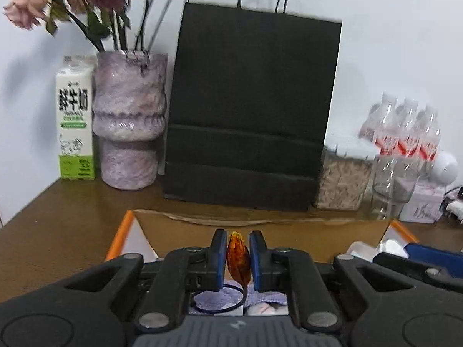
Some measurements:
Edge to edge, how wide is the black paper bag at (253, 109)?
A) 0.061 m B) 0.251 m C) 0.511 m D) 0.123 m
B
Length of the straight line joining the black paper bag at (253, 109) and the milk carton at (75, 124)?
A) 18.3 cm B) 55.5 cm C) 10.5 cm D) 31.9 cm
D
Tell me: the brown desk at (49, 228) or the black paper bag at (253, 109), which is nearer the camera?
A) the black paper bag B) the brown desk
B
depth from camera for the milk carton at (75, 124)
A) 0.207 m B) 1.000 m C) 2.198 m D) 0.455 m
D
